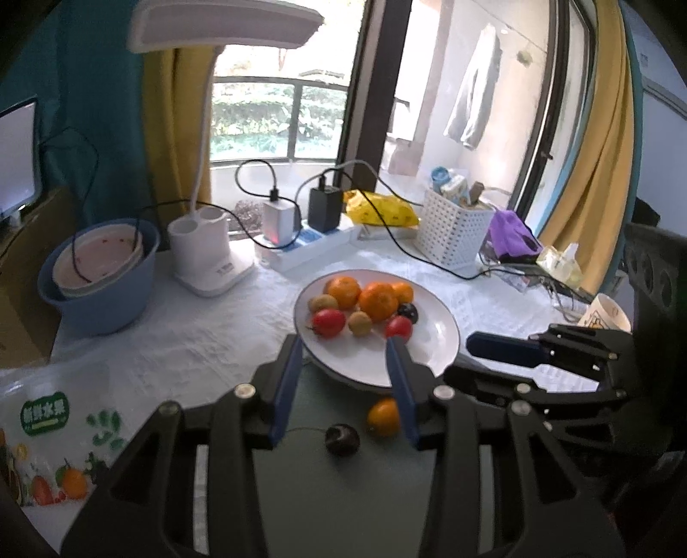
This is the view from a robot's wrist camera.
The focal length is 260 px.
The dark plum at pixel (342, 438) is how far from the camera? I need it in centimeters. Close to 16.6 centimeters.
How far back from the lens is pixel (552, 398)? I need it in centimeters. I'd say 8.4 centimeters.
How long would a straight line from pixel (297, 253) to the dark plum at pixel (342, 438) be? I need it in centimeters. roughly 25.7 centimeters
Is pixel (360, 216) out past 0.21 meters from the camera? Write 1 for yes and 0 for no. 1
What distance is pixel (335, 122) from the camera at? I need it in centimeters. Maybe 50.1 centimeters.
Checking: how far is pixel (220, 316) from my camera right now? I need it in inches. Roughly 10.7 inches from the viewpoint.
